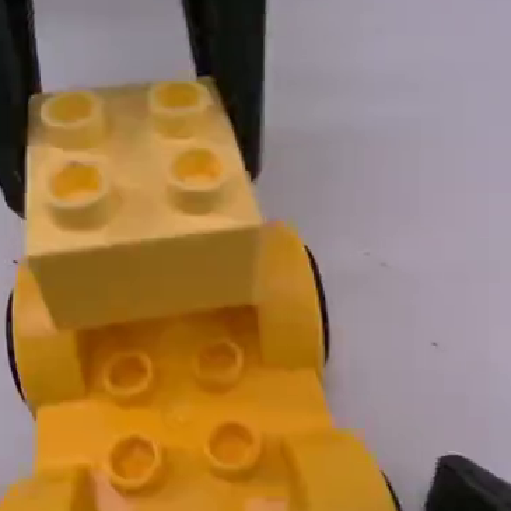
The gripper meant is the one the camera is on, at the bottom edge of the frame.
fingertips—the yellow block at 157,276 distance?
The fingertips are 0.040 metres from the yellow block at 157,276.
